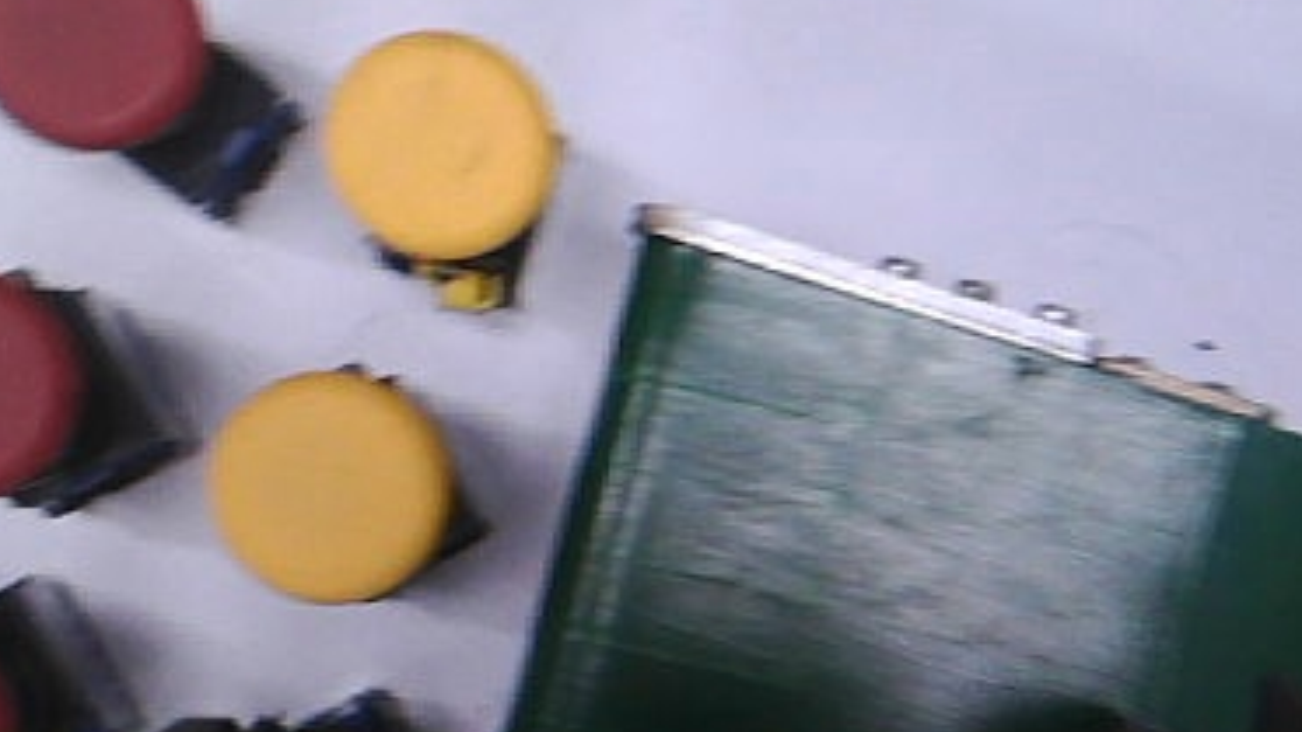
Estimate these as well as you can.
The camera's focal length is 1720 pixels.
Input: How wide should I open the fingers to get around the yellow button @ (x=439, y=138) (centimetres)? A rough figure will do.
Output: 4 cm
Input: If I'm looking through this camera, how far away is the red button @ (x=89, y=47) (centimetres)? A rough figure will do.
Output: 28 cm
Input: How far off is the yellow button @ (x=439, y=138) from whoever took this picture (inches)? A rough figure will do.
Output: 11 in
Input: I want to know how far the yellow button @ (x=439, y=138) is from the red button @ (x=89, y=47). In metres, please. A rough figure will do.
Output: 0.06 m
